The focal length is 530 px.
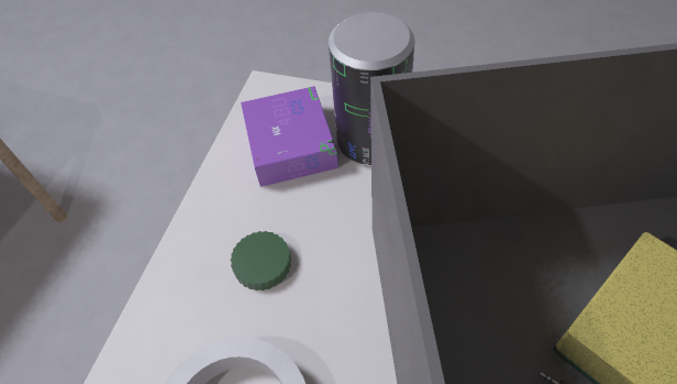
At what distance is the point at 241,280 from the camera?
40.8 centimetres

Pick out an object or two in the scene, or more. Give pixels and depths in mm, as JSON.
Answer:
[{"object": "can", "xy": [353, 68], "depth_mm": 384}, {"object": "sponge", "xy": [648, 327], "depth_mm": 339}, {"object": "cap", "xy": [261, 261], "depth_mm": 416}]

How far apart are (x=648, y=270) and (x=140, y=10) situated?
188.0 centimetres

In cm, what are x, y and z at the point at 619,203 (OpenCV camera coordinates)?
(23.4, 0.9, 43.8)

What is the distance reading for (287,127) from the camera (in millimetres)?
473

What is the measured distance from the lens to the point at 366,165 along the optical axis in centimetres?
48.0

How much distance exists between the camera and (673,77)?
32.0 cm

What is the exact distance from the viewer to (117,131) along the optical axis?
1.52 meters

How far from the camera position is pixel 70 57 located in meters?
1.72

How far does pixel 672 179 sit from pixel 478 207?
0.15 meters

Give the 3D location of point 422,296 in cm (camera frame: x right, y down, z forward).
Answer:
(3.5, 4.4, 22.4)

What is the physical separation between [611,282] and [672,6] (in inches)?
69.40

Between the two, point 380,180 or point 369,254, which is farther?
point 369,254

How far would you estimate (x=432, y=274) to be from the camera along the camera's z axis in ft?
1.35

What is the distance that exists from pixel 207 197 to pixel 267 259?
93 millimetres

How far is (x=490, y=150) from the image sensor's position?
1.186 ft
